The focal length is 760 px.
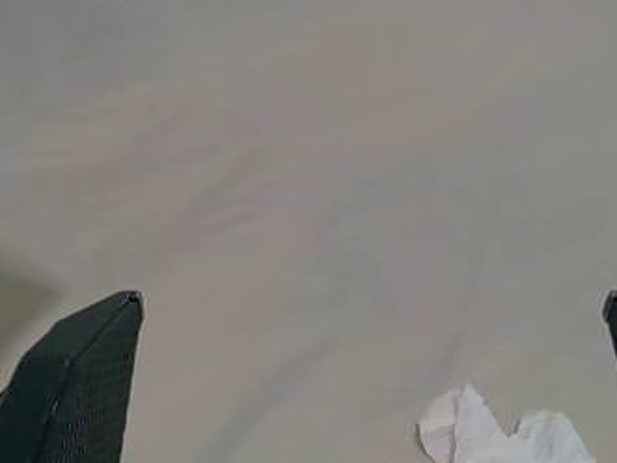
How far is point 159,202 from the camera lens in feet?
1.573

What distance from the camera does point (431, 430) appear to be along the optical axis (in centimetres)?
32.2

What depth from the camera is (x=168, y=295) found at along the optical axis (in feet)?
1.358

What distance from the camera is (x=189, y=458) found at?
0.336m

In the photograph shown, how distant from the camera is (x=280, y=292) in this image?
16.00 inches

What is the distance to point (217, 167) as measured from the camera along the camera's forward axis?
0.500 metres

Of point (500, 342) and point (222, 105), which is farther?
point (222, 105)

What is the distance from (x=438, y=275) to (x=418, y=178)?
8.6cm

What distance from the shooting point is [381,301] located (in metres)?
0.393

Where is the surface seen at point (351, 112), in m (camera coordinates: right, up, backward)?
(0.030, 0.082, -0.531)

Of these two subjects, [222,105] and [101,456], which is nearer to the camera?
[101,456]

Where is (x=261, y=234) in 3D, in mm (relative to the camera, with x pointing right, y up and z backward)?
(-27, -2, -445)

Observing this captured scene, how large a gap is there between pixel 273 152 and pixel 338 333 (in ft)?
0.549

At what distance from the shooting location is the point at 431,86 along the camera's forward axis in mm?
545

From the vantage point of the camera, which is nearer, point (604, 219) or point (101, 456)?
point (101, 456)

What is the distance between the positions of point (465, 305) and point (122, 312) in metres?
0.303

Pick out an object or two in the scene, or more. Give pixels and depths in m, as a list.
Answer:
- crumpled tissue [506,458]: 0.305 m

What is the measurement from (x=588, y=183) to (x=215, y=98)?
27.0 centimetres
